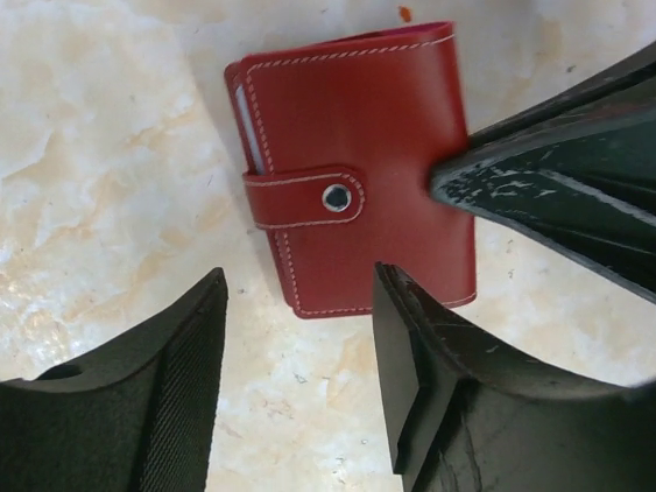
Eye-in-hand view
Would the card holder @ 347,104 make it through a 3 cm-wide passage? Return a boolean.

false

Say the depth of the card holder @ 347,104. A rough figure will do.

approx. 16 cm

